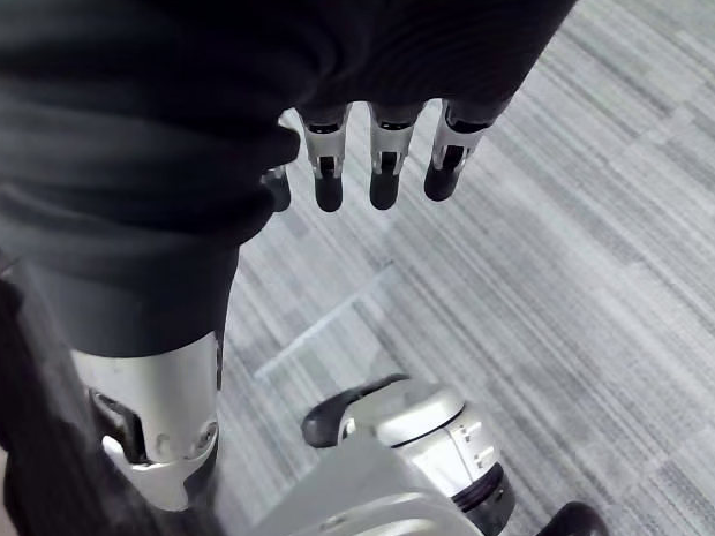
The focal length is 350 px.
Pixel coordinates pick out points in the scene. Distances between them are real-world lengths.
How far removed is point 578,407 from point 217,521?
0.572m

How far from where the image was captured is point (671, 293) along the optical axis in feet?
1.750

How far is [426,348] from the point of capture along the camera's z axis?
548mm

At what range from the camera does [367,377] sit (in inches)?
21.60

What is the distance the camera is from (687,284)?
53.4cm

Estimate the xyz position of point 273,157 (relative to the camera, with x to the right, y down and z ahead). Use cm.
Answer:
(-1.4, -1.9, 6.0)

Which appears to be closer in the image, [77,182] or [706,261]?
[77,182]

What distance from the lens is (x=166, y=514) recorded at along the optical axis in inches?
21.43

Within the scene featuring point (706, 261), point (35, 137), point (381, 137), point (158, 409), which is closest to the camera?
point (35, 137)

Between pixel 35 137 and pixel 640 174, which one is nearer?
pixel 35 137

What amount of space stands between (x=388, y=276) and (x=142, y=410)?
52.7cm

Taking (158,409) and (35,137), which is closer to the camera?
(35,137)

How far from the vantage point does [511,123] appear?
634 mm

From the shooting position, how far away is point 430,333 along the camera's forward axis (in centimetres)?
55.4

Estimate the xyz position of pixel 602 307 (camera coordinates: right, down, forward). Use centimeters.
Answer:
(36.9, 6.0, 53.8)

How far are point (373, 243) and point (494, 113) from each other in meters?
0.500

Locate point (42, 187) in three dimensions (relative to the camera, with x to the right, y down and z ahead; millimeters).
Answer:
(-45, -12, 48)

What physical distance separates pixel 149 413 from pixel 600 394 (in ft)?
1.982

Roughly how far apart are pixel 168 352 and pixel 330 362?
1.686 ft

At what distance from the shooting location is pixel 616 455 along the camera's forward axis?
48.4cm

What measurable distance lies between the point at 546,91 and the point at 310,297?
557 millimetres

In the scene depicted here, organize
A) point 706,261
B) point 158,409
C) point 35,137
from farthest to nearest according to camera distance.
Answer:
1. point 706,261
2. point 158,409
3. point 35,137

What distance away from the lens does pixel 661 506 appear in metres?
0.462
